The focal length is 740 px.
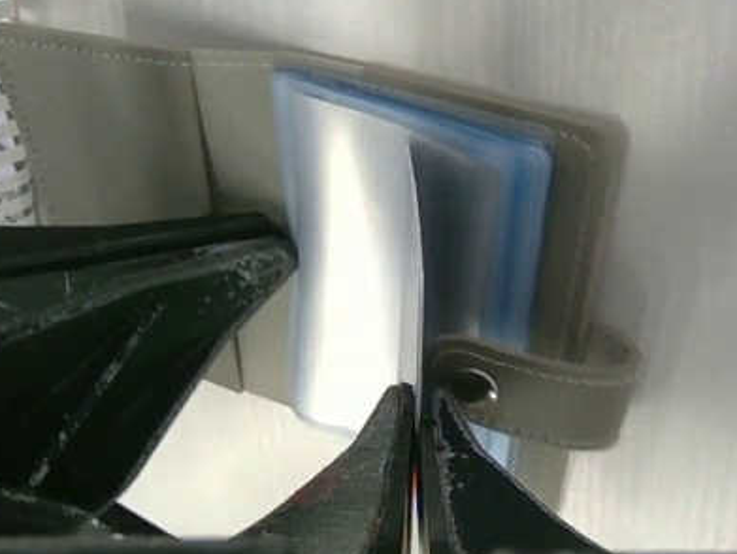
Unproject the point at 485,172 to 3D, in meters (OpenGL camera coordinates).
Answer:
(0.023, 0.020, -0.143)

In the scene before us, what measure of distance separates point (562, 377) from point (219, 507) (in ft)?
0.620

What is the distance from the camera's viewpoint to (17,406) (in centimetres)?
16.5

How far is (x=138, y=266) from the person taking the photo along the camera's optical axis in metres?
0.167

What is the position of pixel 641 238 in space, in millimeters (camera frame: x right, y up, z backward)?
(51, 7, -134)

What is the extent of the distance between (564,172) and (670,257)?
0.082 feet

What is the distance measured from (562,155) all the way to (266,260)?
80 millimetres

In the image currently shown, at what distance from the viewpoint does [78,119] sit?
0.197 metres

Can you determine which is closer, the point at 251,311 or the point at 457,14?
the point at 457,14

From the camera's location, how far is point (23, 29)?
7.59 inches

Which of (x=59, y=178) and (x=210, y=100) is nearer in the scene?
(x=210, y=100)

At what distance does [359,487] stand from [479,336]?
0.238ft

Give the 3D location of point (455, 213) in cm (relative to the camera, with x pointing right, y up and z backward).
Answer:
(1.8, 1.3, -15.1)

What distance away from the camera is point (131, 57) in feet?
0.602

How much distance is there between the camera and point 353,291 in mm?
178

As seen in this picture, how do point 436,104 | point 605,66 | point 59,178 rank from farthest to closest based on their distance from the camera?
point 59,178 > point 436,104 > point 605,66

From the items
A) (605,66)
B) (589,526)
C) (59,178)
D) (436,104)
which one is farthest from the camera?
(59,178)

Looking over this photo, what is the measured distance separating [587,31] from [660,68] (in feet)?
0.048

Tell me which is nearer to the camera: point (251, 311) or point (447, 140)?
point (447, 140)

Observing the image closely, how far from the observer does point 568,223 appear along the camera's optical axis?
139 millimetres

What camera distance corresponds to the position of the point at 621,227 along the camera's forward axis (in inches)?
5.37

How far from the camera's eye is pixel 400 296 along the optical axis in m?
0.170

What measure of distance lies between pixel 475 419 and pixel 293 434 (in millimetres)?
98
